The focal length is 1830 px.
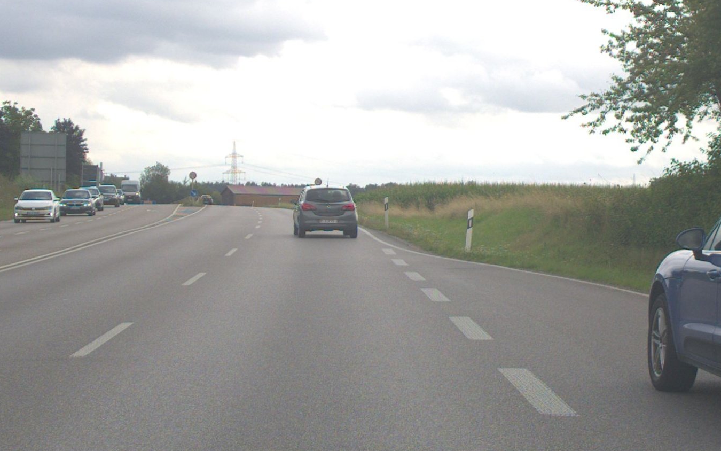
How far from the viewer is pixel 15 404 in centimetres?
1243

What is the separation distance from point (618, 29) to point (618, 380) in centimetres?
2895

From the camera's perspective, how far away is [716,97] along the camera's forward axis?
126 feet

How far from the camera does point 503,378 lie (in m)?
14.7

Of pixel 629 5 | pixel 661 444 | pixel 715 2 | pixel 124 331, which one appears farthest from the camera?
pixel 629 5

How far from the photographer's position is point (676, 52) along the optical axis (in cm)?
4402

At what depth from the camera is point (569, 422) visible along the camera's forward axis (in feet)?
38.7

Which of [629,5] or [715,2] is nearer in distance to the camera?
[715,2]

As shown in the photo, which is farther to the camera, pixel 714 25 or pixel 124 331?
pixel 714 25

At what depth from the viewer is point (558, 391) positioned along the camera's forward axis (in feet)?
44.9

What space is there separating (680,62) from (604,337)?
21439 millimetres

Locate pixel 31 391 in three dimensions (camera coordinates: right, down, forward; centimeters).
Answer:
(-236, 119, 1310)

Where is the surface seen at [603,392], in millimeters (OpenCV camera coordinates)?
(1812, 1233, 13659)

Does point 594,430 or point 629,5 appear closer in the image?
point 594,430

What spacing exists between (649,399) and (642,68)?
2902 cm

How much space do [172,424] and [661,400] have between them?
3745mm

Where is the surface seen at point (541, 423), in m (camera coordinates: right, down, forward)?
(1.17, 1.27, 11.88)

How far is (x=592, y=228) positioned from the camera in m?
44.9

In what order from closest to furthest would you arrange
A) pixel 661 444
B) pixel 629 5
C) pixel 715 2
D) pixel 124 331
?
pixel 661 444 → pixel 124 331 → pixel 715 2 → pixel 629 5

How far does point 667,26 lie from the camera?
140 feet

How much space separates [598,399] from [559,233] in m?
33.6

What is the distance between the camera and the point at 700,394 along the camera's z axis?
13007mm

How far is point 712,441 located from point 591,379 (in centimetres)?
331
